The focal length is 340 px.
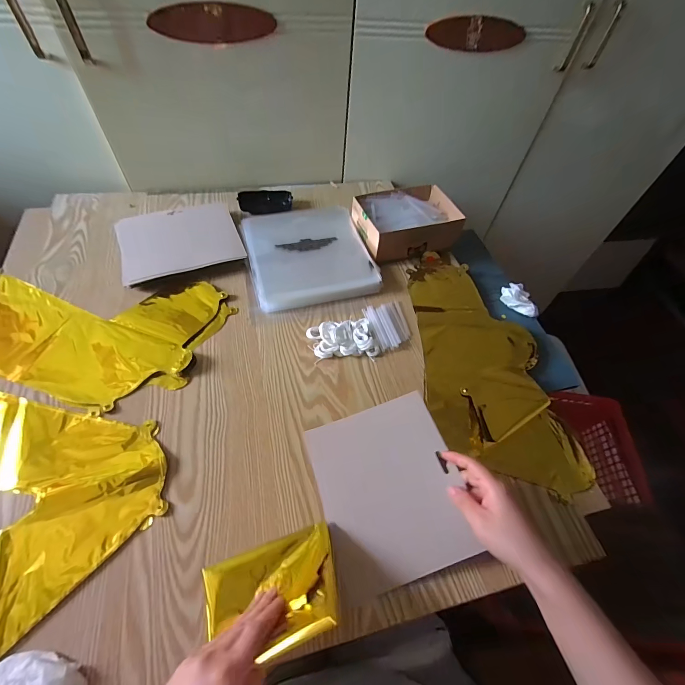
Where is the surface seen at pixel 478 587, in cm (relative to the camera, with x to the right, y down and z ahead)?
(14.8, 26.6, 36.8)

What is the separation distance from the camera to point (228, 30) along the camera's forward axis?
580 millimetres

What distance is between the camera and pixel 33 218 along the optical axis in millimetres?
657

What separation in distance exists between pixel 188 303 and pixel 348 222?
340 mm

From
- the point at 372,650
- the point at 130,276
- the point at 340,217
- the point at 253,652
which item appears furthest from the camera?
the point at 340,217

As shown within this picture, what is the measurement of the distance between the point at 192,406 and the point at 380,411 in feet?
0.850

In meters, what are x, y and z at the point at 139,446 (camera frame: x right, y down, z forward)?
(-0.256, 0.131, 0.426)

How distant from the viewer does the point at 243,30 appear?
23.03 inches

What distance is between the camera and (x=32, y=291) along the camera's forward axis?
22.15 inches

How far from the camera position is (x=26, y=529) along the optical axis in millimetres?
370

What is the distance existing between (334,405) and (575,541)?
334mm

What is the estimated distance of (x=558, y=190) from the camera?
4.225ft

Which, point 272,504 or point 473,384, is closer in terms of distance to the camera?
point 272,504

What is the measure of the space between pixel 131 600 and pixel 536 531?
0.456m

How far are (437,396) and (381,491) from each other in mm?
163

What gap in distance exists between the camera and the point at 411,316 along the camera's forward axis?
1.927 feet

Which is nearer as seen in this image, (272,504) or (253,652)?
(253,652)

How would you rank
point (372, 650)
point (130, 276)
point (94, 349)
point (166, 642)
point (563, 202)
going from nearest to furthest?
point (166, 642), point (372, 650), point (94, 349), point (130, 276), point (563, 202)

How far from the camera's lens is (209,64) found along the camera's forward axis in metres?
0.609

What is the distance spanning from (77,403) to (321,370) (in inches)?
12.95

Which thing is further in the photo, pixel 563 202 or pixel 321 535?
pixel 563 202

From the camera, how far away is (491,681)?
1.737ft

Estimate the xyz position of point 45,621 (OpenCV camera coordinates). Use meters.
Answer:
(-0.288, 0.271, 0.328)
